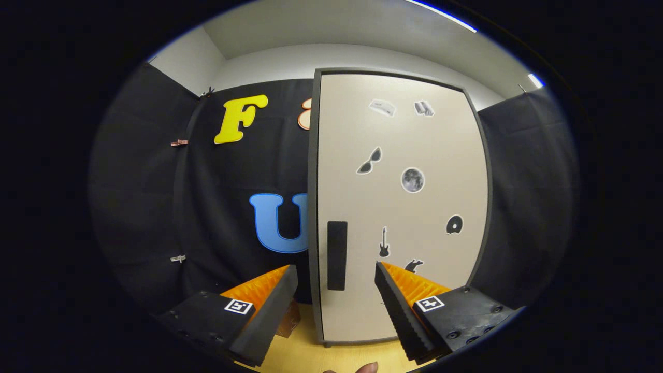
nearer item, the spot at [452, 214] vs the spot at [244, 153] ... spot at [452, 214]
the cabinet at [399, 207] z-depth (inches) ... 9.5
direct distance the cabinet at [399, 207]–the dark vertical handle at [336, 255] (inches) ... 5.0
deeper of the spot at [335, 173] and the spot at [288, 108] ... spot at [288, 108]
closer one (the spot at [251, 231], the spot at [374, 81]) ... spot at [374, 81]
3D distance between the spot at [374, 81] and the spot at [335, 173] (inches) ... 8.6
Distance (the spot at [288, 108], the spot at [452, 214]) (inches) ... 31.1
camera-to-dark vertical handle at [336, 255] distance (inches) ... 9.7
